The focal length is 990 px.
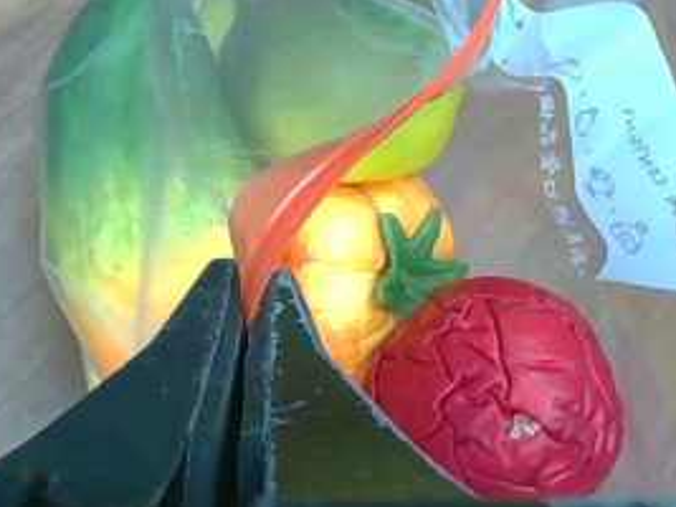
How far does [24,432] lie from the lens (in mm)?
88

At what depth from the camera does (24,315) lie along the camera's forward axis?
36.7 cm

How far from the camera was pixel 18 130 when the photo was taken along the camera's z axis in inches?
14.80

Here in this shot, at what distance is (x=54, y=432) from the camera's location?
0.090m

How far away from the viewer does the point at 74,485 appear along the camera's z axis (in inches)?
3.01
